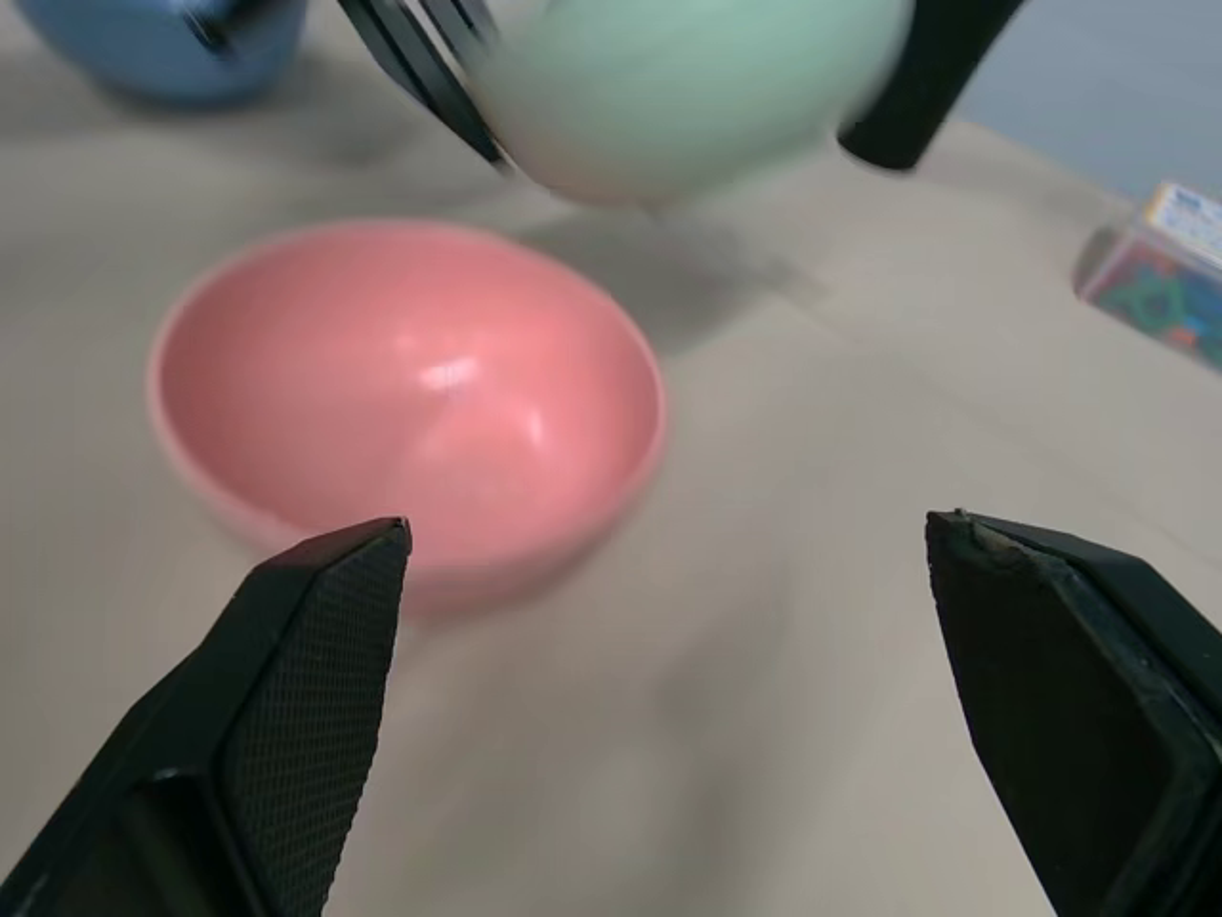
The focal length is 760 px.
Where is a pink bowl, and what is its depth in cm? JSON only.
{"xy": [430, 373], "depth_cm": 25.7}
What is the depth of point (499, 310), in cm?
26.0
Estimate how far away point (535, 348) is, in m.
0.263
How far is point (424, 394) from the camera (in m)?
0.255
